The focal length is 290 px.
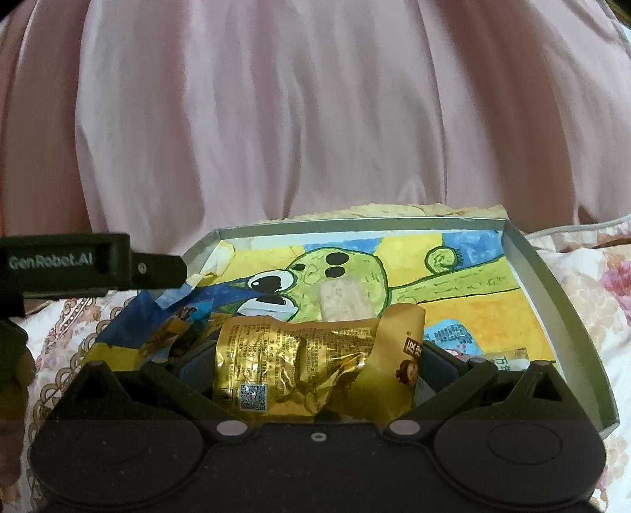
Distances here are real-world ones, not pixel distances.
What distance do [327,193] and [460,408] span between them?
39.5 cm

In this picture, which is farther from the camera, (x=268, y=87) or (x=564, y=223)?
(x=268, y=87)

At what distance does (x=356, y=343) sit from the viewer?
0.116 m

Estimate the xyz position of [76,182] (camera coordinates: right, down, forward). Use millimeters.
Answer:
(-424, -155, 369)

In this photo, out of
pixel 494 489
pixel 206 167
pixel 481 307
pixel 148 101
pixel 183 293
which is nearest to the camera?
pixel 494 489

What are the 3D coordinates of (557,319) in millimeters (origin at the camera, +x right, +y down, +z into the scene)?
(173, 35, 160)

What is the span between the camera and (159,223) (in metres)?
0.431

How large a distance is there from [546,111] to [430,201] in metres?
0.223

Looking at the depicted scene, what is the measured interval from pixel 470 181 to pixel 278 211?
0.987ft

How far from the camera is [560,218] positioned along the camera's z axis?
0.867 feet

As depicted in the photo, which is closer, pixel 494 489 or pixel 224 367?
pixel 494 489

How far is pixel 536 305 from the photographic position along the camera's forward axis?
193 millimetres

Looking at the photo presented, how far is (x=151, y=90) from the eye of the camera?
12.69 inches

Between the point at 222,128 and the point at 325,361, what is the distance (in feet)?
1.358

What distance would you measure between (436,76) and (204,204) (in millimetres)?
407

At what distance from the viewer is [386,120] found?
0.344 metres

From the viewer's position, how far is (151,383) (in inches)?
2.82

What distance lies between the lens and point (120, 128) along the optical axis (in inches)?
12.49

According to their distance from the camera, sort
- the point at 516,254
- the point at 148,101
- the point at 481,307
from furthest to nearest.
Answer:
the point at 148,101 → the point at 516,254 → the point at 481,307

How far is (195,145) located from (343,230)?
0.285 m

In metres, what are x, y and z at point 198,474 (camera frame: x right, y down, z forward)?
(-0.021, 0.036, 0.040)

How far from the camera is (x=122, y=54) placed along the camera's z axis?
0.257 m

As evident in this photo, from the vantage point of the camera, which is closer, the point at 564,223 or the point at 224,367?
the point at 224,367
